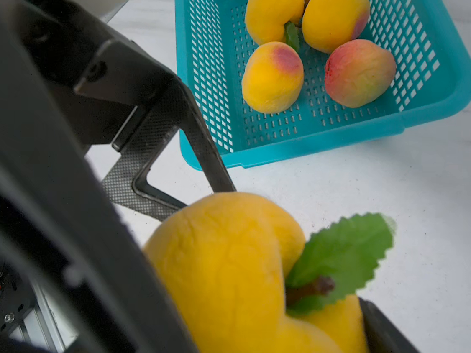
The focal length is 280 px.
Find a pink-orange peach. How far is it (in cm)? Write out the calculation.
Position in the image: (361, 65)
Edges: (329, 57), (385, 89)
Apparent size = √((385 - 329)² + (89 - 57)²) = 64 px
Physical size ≈ 6.8 cm
Depth = focal length × physical size / apparent size = 280 × 6.8 / 64 = 29.8 cm
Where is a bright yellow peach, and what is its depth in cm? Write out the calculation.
Position in the image: (275, 69)
Edges: (245, 70), (302, 86)
Apparent size = √((302 - 245)² + (86 - 70)²) = 59 px
Physical size ≈ 6.9 cm
Depth = focal length × physical size / apparent size = 280 × 6.9 / 59 = 32.7 cm
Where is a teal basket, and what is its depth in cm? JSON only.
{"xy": [433, 86], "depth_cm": 25.7}
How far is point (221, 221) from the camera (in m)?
0.074
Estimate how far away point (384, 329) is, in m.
0.074
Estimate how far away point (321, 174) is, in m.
0.339
